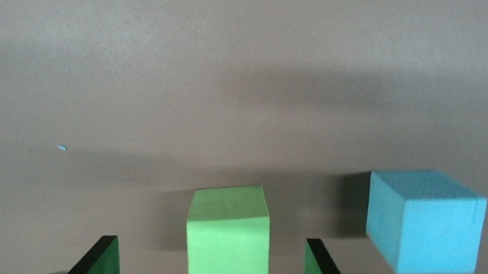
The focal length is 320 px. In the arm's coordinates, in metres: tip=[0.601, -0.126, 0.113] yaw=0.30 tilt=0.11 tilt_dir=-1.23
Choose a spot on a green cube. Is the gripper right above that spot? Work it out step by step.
Green cube: pixel (228, 218)
Spot straight below the gripper: (219, 177)
Gap right in the image ≈ 0.008 m
Gap up in the image ≈ -0.012 m
Image right, in the arm's axes = (cos(yaw), sin(yaw)) = (cos(0.30), sin(0.30)) = (0.955, 0.296)
Image up, in the arm's axes = (-sin(yaw), cos(yaw)) = (-0.296, 0.955)
Move = gap right × image right + gap up × image up = 0.008 × (0.955, 0.296) + (-0.012) × (-0.296, 0.955) = (0.011, -0.009) m
Goal = tip + move = (0.601, -0.126) + (0.011, -0.009) = (0.612, -0.135) m
Length of the move = √(0.011² + (-0.009)²) = 0.014 m
Lined up (within 0.02 m)? 0.014 < 0.02, so yes
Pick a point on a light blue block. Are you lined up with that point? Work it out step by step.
Light blue block: pixel (426, 218)
Spot straight below the gripper: (219, 177)
Gap right in the image ≈ 0.152 m
Gap up in the image ≈ -0.014 m
Image right, in the arm's axes = (cos(yaw), sin(yaw)) = (cos(0.30), sin(0.30)) = (0.955, 0.296)
Image up, in the arm's axes = (-sin(yaw), cos(yaw)) = (-0.296, 0.955)
Move = gap right × image right + gap up × image up = 0.152 × (0.955, 0.296) + (-0.014) × (-0.296, 0.955) = (0.149, 0.032) m
Goal = tip + move = (0.601, -0.126) + (0.149, 0.032) = (0.750, -0.094) m
Length of the move = √(0.149² + 0.032²) = 0.152 m
Lined up (within 0.02 m)? 0.152 ≥ 0.02, so no
